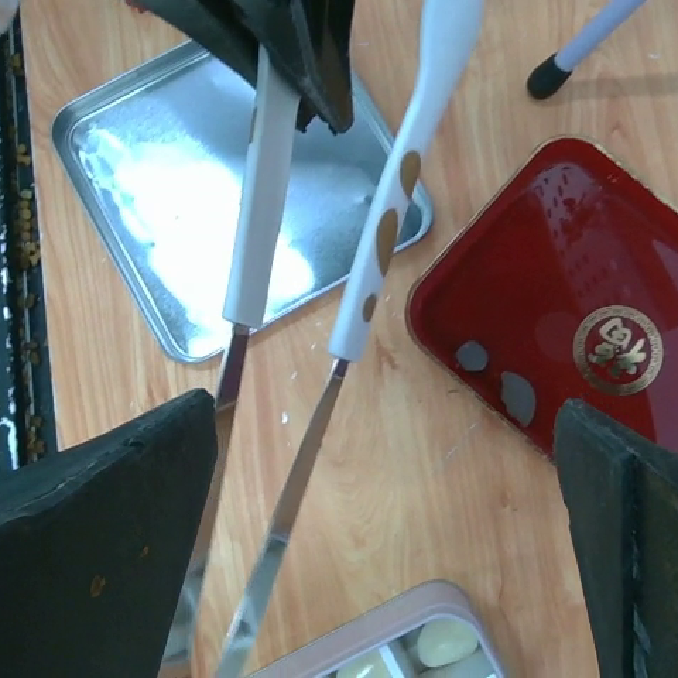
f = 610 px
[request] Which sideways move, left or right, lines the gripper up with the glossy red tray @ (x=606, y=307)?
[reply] Right.
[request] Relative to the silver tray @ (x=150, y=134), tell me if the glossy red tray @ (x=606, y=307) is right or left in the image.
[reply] Right.
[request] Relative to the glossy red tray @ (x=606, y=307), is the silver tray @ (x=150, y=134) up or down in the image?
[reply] Up.
